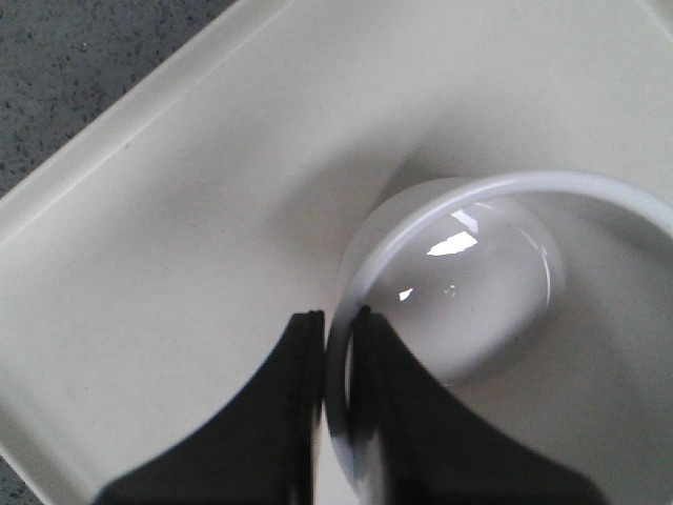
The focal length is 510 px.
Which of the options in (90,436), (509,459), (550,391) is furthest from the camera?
(90,436)

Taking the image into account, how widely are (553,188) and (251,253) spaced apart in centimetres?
12.2

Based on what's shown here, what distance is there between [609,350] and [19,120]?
22.1 centimetres

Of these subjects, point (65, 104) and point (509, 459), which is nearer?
point (509, 459)

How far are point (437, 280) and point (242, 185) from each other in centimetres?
8.2

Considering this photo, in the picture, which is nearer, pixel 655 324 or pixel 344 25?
pixel 655 324

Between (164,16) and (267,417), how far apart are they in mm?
177

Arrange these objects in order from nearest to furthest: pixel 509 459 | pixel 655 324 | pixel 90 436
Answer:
pixel 509 459 < pixel 655 324 < pixel 90 436

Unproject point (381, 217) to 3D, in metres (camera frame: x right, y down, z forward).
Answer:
(0.016, -0.004, 0.184)

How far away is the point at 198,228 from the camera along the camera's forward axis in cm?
19.9

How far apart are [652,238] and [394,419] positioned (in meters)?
0.084

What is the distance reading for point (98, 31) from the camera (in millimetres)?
200

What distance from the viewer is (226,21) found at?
0.190 m

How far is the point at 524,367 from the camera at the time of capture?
17.8 centimetres

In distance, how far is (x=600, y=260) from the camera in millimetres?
152

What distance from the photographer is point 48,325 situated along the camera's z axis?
7.77 inches

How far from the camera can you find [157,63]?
0.657 ft

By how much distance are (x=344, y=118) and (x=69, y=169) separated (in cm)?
10.4

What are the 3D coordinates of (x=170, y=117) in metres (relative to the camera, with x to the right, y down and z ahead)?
(-0.064, -0.043, 0.198)

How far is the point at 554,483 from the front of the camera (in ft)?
0.192

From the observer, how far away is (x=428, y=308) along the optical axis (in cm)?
18.6

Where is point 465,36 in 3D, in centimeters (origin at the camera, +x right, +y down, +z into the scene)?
(4.9, -7.5, 20.1)

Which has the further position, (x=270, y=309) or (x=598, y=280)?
(x=270, y=309)
